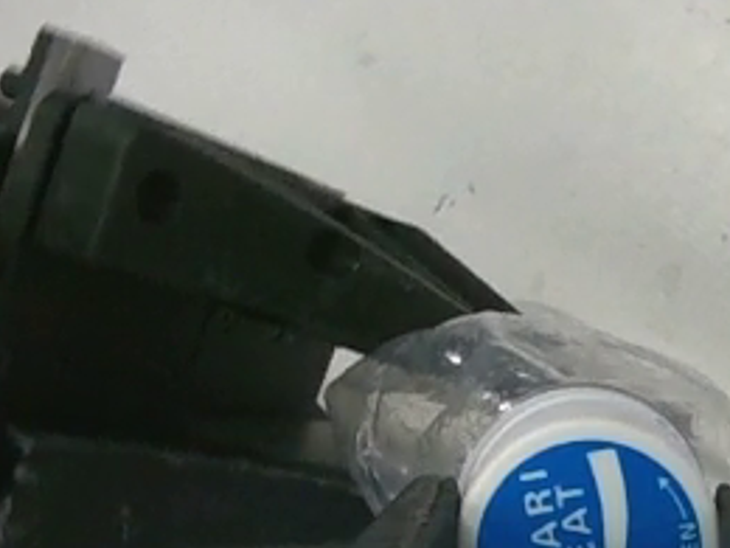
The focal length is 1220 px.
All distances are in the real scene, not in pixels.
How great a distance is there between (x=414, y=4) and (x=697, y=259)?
188mm

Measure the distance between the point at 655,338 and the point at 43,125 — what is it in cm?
36.2

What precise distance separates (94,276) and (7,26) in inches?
21.68

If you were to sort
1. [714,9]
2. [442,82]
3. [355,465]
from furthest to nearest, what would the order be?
[442,82] → [714,9] → [355,465]

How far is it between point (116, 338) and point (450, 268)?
77 millimetres

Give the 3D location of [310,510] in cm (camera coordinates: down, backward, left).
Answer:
(4.1, -21.4, 0.9)

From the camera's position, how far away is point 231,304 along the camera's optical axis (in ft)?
0.700

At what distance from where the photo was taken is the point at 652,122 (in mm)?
521

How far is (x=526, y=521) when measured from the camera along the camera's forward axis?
4.92 inches

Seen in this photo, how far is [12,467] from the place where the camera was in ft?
0.610

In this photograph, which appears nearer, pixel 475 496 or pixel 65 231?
pixel 475 496

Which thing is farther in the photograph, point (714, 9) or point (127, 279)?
point (714, 9)

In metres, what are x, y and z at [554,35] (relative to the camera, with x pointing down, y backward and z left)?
(-0.108, -0.551, -0.086)

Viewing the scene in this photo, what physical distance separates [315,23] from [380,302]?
0.423 metres

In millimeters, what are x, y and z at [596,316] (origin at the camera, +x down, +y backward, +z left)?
(18, -519, -100)

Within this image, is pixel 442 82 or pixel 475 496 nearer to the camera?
pixel 475 496

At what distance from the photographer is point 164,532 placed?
0.201 metres

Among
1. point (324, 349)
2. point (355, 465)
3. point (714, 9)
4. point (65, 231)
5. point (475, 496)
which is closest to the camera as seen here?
point (475, 496)

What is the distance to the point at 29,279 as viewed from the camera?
188mm

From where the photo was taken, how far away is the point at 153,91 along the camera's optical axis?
65.5 cm

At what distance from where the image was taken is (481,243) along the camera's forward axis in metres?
0.551

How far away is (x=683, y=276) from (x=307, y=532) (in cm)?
32.5

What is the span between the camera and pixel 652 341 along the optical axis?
0.505 metres
